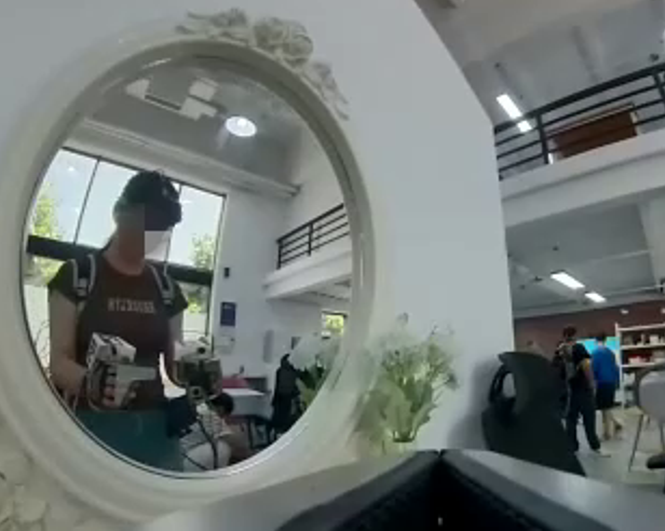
Where along the depth axis is the spot at pixel (x=484, y=7), counting from the camera? Use cm. -> 333
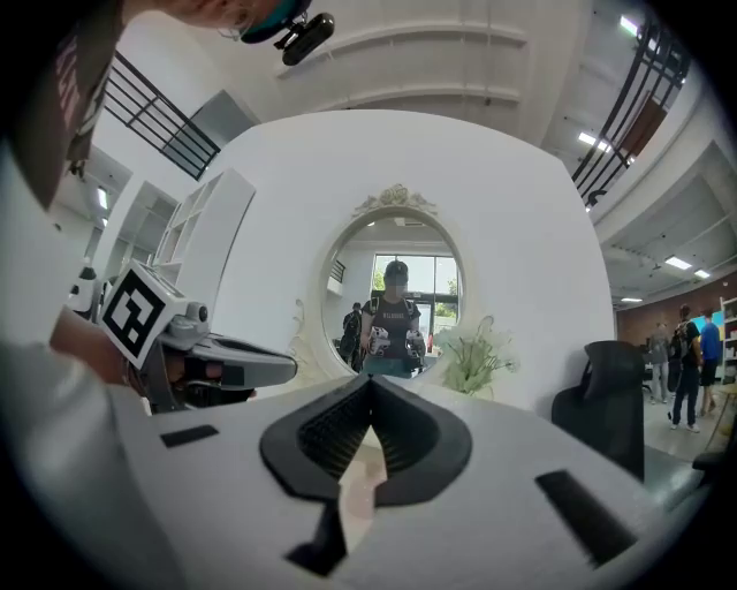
Where along the depth axis is the spot at pixel (x=420, y=138), counting from the camera? Use cm. -> 66
